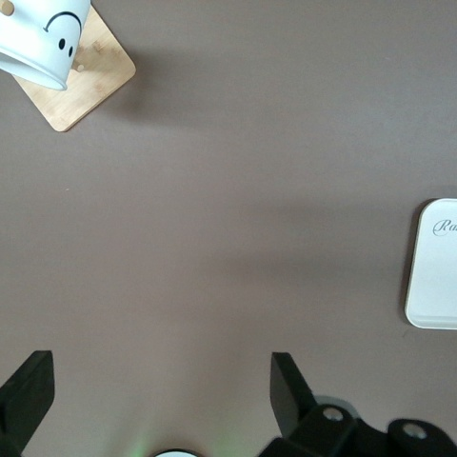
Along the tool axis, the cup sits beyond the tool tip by 0.147 m.
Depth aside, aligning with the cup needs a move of 0.113 m left and 0.202 m up.
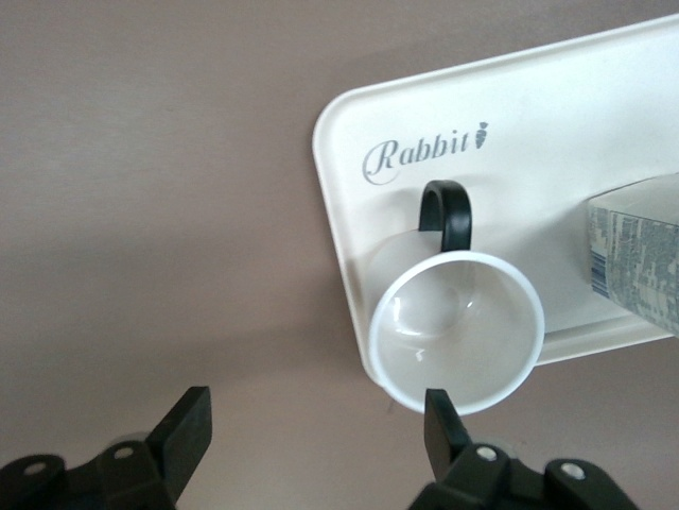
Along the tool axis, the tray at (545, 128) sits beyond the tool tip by 0.122 m.
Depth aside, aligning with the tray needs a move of 0.146 m right and 0.140 m up.
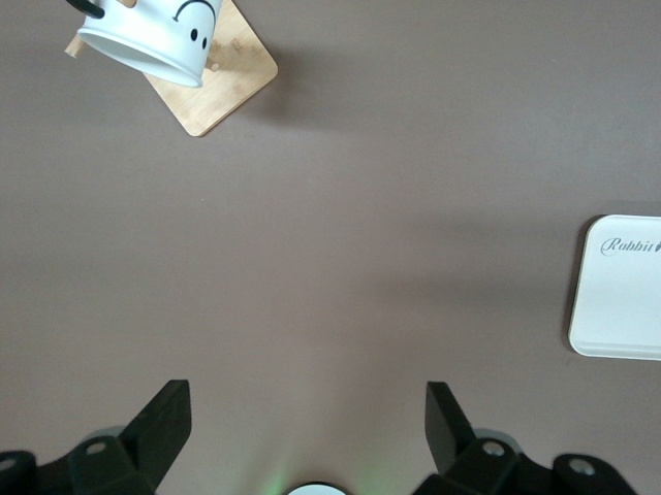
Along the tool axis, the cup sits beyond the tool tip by 0.145 m.
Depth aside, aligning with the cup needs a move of 0.116 m left and 0.207 m up.
